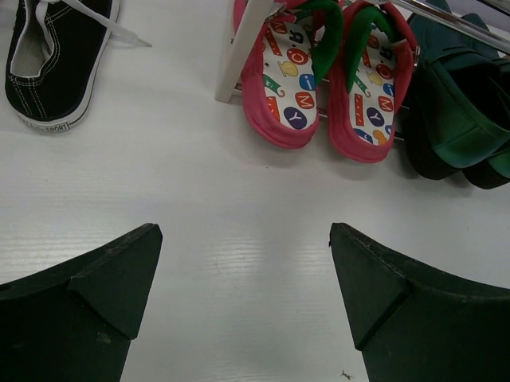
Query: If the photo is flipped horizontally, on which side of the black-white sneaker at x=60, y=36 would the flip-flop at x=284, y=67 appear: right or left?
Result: Left.
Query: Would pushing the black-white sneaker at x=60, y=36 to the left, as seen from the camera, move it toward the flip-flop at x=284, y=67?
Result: No.
